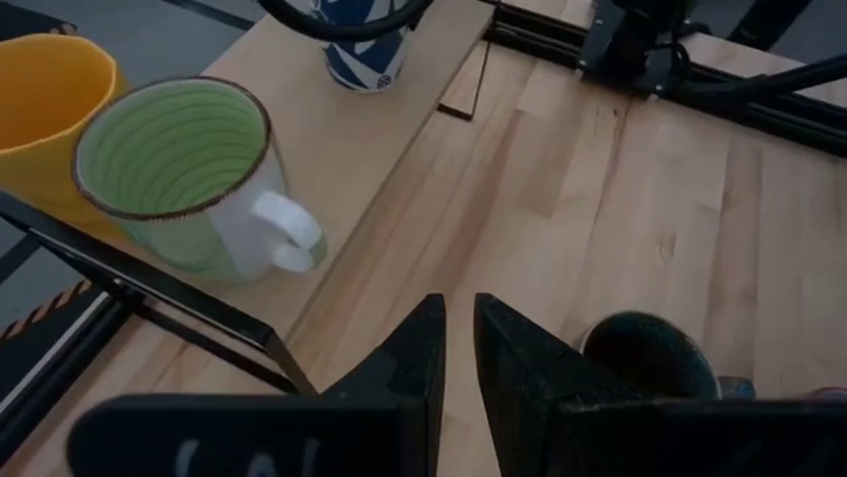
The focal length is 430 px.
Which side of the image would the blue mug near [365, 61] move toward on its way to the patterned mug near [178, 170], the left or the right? left
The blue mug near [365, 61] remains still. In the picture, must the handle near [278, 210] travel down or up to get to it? up
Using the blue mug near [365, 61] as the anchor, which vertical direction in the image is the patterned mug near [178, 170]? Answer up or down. down
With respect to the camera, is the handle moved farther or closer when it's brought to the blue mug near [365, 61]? farther
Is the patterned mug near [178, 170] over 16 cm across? Nope.
